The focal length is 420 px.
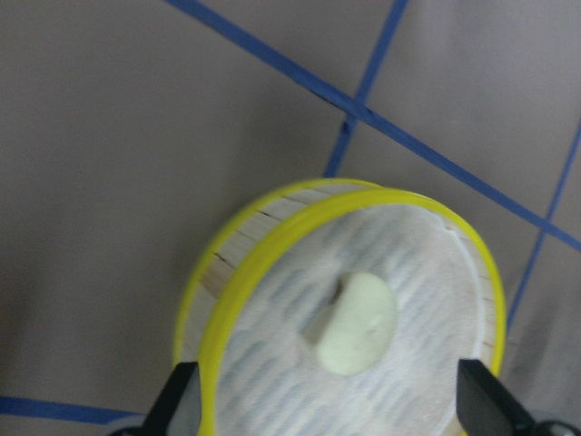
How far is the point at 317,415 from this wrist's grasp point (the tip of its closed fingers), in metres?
0.132

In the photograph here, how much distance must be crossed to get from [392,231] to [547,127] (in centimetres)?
21.3

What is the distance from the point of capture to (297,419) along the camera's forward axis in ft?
0.872

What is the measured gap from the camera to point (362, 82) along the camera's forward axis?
0.284 meters

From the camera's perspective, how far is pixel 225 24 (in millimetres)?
239

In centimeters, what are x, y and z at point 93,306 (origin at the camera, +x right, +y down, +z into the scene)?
(-11.1, 4.9, 23.2)

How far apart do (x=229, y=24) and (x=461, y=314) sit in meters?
0.246

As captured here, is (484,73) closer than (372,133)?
No

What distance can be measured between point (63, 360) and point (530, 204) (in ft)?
1.264

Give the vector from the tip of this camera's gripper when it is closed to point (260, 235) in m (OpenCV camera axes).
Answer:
(-0.030, -0.049, 0.057)

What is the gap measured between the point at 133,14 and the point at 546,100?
0.342m

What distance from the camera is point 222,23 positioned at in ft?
0.780

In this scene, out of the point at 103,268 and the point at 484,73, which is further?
the point at 484,73

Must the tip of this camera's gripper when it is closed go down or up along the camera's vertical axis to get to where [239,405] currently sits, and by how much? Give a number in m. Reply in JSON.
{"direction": "down", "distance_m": 0.052}

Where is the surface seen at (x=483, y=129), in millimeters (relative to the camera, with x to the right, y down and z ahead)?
(153, -71, 341)

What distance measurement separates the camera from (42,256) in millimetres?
217

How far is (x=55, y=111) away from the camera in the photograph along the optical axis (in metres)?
0.210

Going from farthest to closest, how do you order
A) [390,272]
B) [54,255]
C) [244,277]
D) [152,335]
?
[390,272], [152,335], [54,255], [244,277]

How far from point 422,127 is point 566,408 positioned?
379 mm

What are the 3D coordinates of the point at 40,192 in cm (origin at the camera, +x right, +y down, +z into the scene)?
(-12.9, -1.3, 21.2)

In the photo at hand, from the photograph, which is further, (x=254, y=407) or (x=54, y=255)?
(x=254, y=407)

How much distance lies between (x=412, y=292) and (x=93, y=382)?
207mm

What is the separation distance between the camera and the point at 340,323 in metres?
0.264

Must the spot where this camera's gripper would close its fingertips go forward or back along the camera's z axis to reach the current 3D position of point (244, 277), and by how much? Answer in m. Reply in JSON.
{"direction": "forward", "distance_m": 0.039}

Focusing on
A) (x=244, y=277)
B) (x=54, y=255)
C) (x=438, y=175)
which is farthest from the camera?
(x=438, y=175)

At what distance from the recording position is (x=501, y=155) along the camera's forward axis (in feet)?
1.164

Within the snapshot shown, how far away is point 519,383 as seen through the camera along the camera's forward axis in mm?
419
